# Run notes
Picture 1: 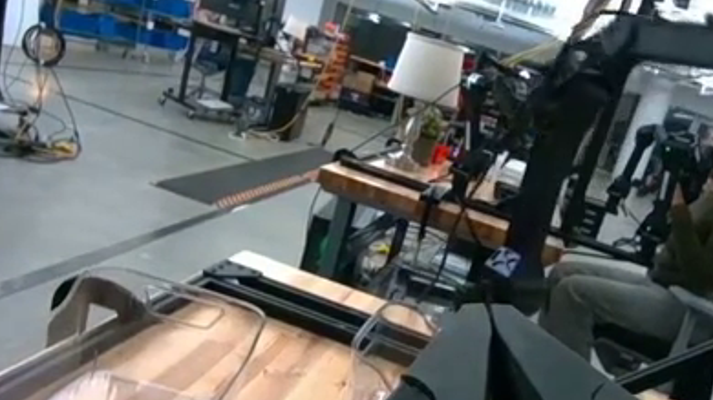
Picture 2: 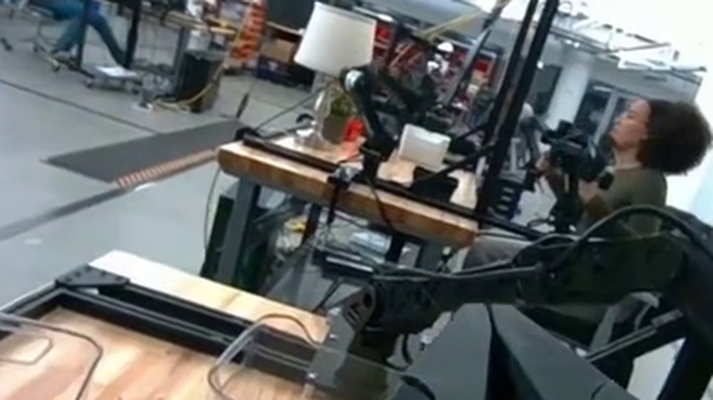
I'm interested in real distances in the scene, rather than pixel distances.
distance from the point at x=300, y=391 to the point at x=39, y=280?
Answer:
2.22 metres.
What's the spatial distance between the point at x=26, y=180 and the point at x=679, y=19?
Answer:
4.83 metres.
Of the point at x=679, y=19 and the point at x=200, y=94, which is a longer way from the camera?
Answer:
The point at x=200, y=94.
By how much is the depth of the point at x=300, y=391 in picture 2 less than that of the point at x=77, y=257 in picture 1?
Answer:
2.19 metres.
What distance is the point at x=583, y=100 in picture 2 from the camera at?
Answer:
5.06 metres.
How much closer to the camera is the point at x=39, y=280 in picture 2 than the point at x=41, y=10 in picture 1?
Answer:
2.26 metres.
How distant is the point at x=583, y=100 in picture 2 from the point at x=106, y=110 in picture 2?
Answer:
4.12 metres.
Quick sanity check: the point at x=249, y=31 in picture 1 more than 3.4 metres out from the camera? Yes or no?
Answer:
Yes.
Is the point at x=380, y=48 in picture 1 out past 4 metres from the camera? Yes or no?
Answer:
Yes.
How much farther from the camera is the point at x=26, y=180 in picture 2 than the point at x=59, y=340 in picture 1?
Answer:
2.89 metres.
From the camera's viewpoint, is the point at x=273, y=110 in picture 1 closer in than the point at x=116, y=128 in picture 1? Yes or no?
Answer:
No.
